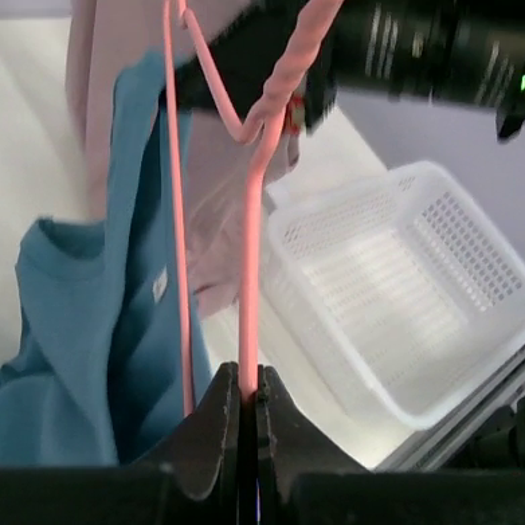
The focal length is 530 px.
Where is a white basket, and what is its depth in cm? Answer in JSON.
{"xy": [396, 285], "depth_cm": 71.9}
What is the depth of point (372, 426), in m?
0.594
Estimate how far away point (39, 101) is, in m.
0.612
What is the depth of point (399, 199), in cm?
72.8
